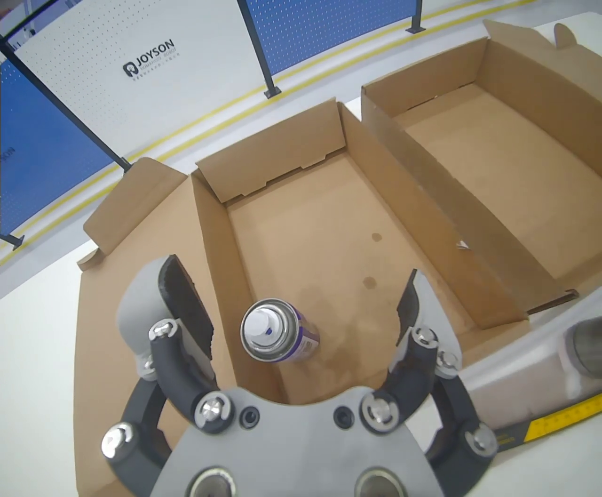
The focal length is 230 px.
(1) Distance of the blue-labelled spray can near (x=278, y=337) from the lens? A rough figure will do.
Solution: approx. 14 centimeters
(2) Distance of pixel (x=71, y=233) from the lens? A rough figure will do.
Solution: approx. 185 centimeters
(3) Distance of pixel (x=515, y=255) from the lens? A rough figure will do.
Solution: approx. 18 centimeters
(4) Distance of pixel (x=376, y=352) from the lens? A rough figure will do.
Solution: approx. 22 centimeters
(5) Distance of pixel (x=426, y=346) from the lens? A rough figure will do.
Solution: approx. 8 centimeters
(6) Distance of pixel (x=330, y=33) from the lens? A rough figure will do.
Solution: approx. 178 centimeters
